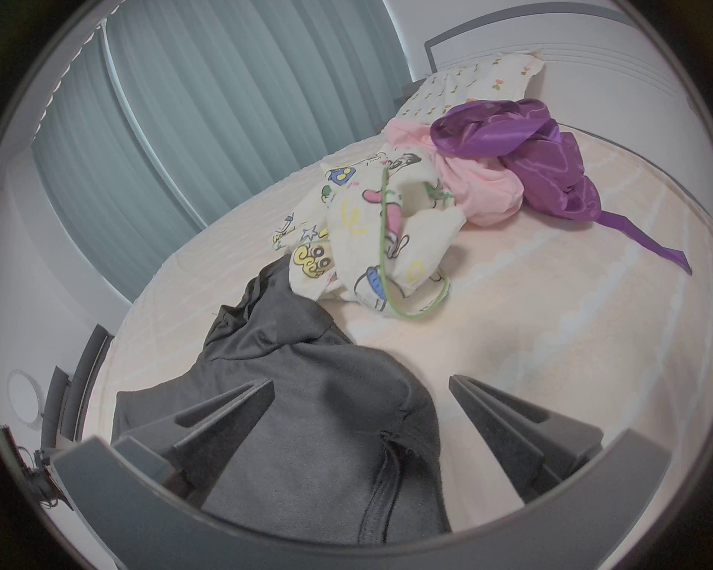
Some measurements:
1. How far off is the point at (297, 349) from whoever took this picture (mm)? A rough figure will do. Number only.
143
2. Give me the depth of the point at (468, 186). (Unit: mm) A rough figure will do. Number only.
144
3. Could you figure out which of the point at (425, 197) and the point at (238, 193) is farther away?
point at (238, 193)
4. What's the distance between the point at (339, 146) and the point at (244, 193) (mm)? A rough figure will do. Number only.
740
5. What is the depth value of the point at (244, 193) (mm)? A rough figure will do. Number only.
1173
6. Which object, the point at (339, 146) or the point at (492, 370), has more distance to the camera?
point at (339, 146)
